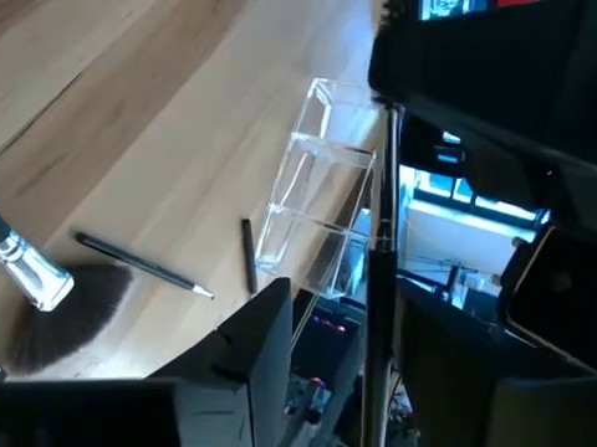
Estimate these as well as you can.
<question>From the spot at <414, 30>, how far is the spot at <16, 143>?
A. 5 cm
B. 16 cm
C. 26 cm
D. 9 cm</question>
<answer>B</answer>
<question>The spot at <440, 352> and the spot at <55, 77>: distance?
A. 35 cm
B. 9 cm
C. 17 cm</question>
<answer>C</answer>
<question>Who is nearer to the camera, the spot at <52, 366> or the spot at <55, 77>?
A. the spot at <55, 77>
B. the spot at <52, 366></question>
<answer>A</answer>
